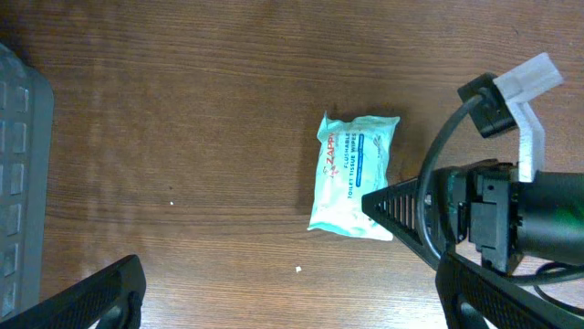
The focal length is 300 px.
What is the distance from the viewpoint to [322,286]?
1.057 ft

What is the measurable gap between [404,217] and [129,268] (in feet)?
0.60

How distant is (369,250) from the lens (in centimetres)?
32.2

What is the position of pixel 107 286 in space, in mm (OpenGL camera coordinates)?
(-49, -32, -77)

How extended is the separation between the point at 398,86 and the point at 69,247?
0.39 m

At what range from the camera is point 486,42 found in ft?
1.05

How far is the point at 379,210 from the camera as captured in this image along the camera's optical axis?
0.23 metres

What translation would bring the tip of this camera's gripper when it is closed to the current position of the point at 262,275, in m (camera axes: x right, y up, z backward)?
(-0.033, -0.085, -0.225)

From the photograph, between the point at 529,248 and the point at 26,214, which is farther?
the point at 26,214

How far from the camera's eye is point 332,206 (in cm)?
28.6

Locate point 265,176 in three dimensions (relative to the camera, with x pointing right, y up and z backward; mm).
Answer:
(-30, -12, -318)

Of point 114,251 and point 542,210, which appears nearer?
point 542,210

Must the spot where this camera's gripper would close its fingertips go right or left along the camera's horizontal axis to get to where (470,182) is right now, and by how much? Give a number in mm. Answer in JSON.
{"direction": "right", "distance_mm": 110}

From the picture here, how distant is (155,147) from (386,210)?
242mm

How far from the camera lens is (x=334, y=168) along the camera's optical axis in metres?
0.28

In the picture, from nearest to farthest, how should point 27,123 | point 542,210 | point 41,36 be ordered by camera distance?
1. point 542,210
2. point 27,123
3. point 41,36

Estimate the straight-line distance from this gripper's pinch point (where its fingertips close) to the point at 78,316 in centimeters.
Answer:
5.6

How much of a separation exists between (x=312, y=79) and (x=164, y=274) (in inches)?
10.39

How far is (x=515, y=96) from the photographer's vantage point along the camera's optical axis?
7.20 inches

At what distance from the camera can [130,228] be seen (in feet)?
1.04

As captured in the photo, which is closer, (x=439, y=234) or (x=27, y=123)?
(x=439, y=234)

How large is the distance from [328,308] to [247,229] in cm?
12.3

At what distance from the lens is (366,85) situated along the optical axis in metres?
0.32

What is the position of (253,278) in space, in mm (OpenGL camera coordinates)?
(-44, -122, -320)

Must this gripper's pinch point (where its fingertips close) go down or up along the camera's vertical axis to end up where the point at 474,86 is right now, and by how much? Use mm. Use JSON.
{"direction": "up", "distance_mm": 88}

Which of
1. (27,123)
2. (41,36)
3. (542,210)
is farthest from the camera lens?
(41,36)

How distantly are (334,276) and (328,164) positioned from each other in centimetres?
12.7
